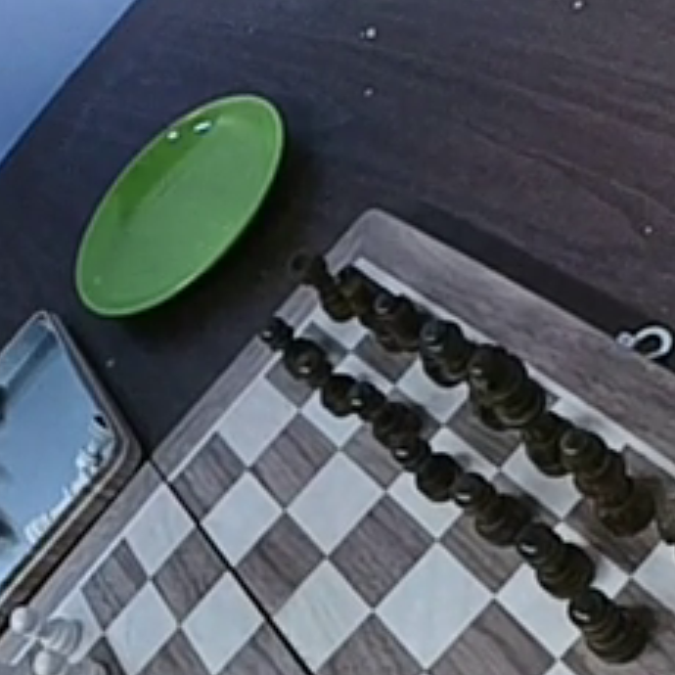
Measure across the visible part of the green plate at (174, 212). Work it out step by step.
Actual size ≈ 15.0 cm
Opposite edges: (84, 301), (275, 110)
Size in the image = √((275 - 84)² + (301 - 110)²) = 270 px
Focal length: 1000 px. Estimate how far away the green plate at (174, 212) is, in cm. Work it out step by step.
Distance from the camera = focal length · actual size / size in the image = 1000 · 15.0 / 270 = 55.6 cm
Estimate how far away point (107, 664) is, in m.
0.378
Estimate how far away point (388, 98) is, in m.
0.490
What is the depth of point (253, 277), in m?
0.487
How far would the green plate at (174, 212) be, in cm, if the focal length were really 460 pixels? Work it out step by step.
Distance from the camera = focal length · actual size / size in the image = 460 · 15.0 / 270 = 25.6 cm
